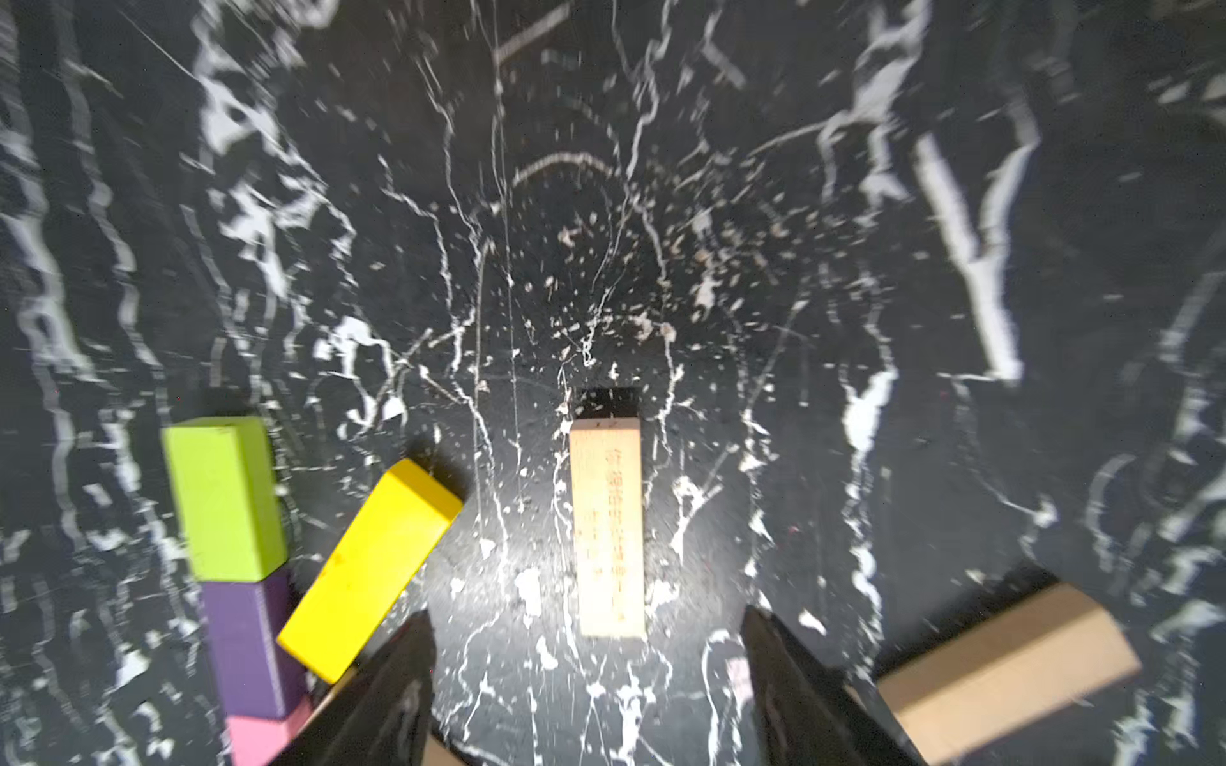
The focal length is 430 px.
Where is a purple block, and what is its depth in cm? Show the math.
Location: (262, 679)
Edges: (244, 582), (266, 718)
Size in pixels = √((266 - 244)² + (718 - 582)²) = 138 px
Physical size ≈ 5.8 cm
Distance from the camera = focal length × physical size / size in pixels = 430 × 5.8 / 138 = 18.1 cm
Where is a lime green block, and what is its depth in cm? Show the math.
Location: (219, 456)
Edges: (211, 417), (239, 581)
Size in pixels = √((239 - 211)² + (581 - 417)²) = 166 px
Physical size ≈ 6.0 cm
Distance from the camera = focal length × physical size / size in pixels = 430 × 6.0 / 166 = 15.5 cm
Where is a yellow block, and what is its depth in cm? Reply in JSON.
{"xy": [398, 528], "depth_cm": 15.4}
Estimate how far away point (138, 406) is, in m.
0.173
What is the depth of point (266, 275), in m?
0.159
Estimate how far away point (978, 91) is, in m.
0.129
